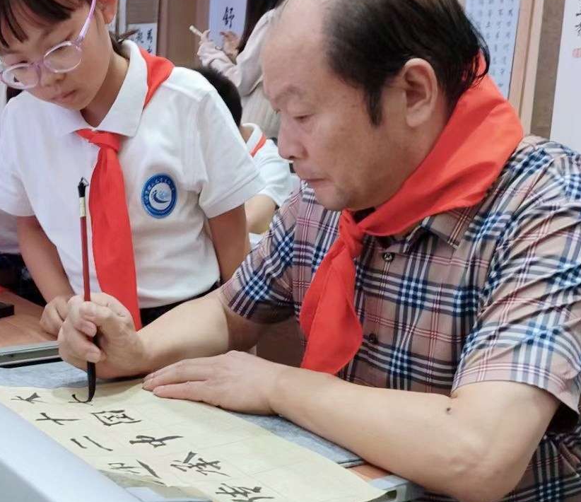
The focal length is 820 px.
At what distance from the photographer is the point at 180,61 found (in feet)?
20.6

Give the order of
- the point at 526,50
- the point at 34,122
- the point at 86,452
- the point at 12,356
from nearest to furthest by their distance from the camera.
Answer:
the point at 86,452
the point at 12,356
the point at 34,122
the point at 526,50

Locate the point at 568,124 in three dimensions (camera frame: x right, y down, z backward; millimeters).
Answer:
(814, -370, -2451)

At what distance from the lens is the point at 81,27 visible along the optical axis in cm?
128

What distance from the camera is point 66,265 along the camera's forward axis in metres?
1.54

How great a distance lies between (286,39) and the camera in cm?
96

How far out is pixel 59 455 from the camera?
544 millimetres

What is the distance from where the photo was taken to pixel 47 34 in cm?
124

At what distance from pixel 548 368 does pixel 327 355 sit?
0.98 feet

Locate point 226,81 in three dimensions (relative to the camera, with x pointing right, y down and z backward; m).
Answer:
(-0.21, -0.55, -2.64)

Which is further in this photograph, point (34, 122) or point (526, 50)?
point (526, 50)

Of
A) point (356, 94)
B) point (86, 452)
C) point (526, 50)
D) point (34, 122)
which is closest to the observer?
point (86, 452)

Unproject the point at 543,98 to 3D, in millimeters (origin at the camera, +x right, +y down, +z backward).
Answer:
(753, -454, -2485)

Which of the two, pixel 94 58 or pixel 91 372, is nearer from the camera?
pixel 91 372

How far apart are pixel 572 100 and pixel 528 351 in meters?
1.76

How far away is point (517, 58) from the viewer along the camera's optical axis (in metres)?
2.56

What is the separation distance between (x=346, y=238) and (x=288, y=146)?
15cm

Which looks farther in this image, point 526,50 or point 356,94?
point 526,50

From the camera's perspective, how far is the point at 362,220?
105 cm

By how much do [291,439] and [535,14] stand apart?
199cm

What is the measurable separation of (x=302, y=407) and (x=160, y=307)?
2.12ft

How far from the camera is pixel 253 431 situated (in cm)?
88

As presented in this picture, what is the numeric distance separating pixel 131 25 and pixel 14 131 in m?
5.36
